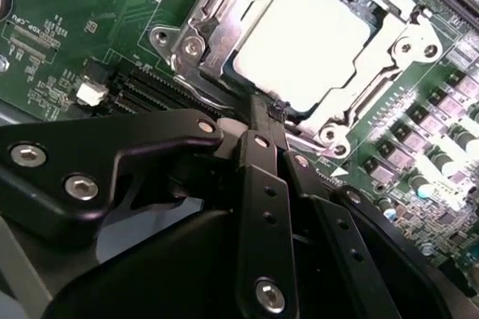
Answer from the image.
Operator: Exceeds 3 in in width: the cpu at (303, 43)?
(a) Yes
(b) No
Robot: b
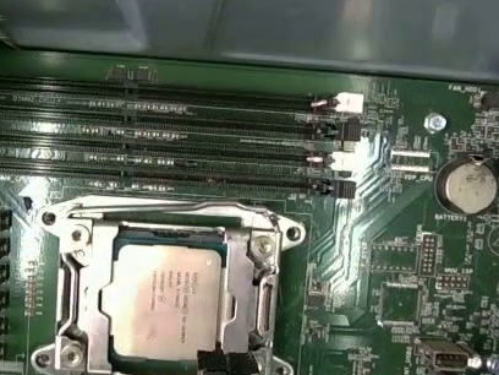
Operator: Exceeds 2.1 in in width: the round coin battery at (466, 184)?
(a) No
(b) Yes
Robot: a
